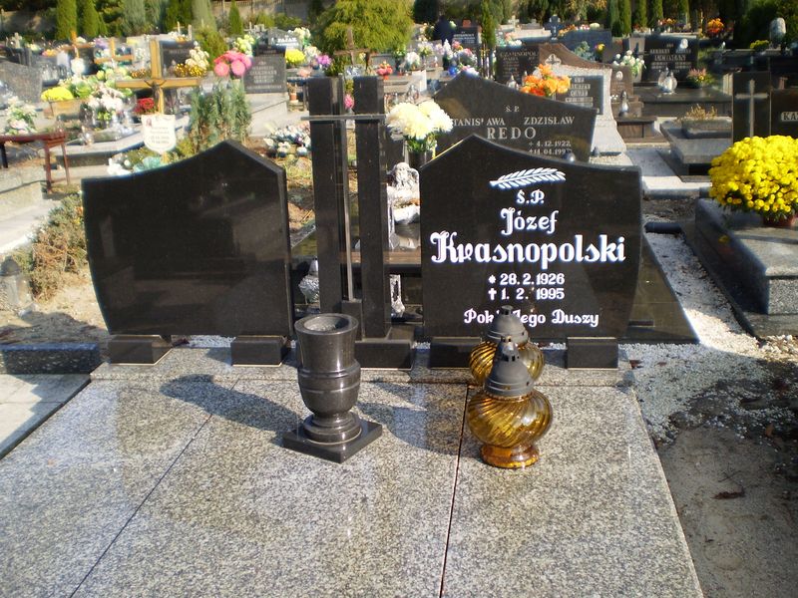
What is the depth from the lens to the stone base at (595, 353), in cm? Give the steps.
Opposite edges: (565, 353), (619, 353)
True size across the view ≈ 17.8 cm
Size in the image = 619 - 565 = 54 px
Focal length ≈ 830 px
Depth = focal length × true size / size in the image = 830 × 17.8 / 54 = 273.6 cm
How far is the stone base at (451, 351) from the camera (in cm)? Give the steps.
Opposite edges: (430, 342), (480, 342)
True size across the view ≈ 16.9 cm
Size in the image = 480 - 430 = 50 px
Depth = focal length × true size / size in the image = 830 × 16.9 / 50 = 280.5 cm
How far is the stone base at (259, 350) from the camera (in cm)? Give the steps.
Opposite edges: (230, 350), (288, 350)
True size across the view ≈ 19.8 cm
Size in the image = 288 - 230 = 58 px
Depth = focal length × true size / size in the image = 830 × 19.8 / 58 = 283.3 cm
